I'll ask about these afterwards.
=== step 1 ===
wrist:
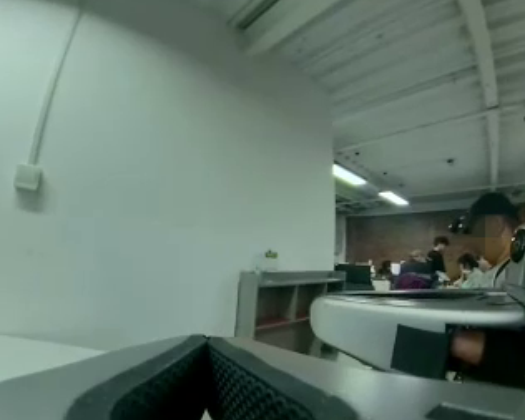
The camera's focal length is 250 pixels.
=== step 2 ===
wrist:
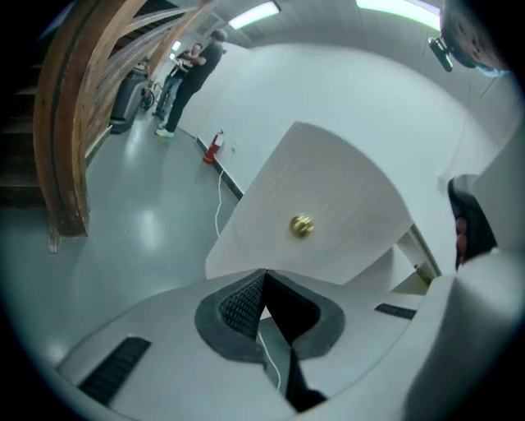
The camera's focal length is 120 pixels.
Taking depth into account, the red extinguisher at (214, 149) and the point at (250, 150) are 55.6 cm apart.
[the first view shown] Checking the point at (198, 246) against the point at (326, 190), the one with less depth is the point at (198, 246).
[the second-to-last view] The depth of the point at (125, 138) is 93.3 cm.
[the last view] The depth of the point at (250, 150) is 125.7 cm.
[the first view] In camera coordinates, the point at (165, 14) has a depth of 110.9 cm.
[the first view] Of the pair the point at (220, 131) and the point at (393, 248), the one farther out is the point at (393, 248).
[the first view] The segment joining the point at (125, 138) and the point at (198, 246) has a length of 59.9 cm.
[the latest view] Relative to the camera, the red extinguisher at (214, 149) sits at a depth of 145.7 cm.
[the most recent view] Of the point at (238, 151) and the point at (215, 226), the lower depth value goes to the point at (215, 226).
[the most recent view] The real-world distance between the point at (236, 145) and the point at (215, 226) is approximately 103.2 cm.
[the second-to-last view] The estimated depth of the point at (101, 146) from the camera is 86.0 cm.
